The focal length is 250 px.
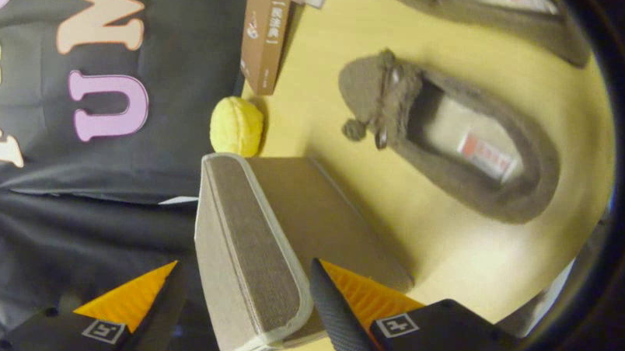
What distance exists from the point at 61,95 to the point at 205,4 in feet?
2.265

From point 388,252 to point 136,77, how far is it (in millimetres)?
974

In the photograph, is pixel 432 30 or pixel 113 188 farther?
pixel 113 188

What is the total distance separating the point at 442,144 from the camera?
166 millimetres

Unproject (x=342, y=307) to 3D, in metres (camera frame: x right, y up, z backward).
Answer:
(0.017, -0.067, -0.099)

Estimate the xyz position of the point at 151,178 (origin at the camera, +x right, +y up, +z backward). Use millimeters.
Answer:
(-722, -19, -989)

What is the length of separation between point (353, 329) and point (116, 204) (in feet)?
3.934

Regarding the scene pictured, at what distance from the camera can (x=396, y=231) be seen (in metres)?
0.266

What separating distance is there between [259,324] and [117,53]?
99.1 cm

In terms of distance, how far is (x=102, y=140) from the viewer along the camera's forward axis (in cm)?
77.1

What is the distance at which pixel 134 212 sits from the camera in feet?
2.977

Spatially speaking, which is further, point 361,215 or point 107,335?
point 361,215

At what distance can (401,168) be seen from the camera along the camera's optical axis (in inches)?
10.37

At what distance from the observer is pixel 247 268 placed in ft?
0.571

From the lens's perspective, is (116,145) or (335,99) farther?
(116,145)

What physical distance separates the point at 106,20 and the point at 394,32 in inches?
35.72

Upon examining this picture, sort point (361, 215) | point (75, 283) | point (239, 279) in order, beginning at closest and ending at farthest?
1. point (239, 279)
2. point (361, 215)
3. point (75, 283)

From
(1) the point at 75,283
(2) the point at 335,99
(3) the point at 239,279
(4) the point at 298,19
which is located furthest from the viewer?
(1) the point at 75,283

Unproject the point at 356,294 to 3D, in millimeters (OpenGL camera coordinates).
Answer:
(25, -66, -111)

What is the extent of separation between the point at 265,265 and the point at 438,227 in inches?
6.48

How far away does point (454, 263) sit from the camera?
0.201 meters

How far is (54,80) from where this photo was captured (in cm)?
50.6

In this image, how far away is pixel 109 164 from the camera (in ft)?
2.790
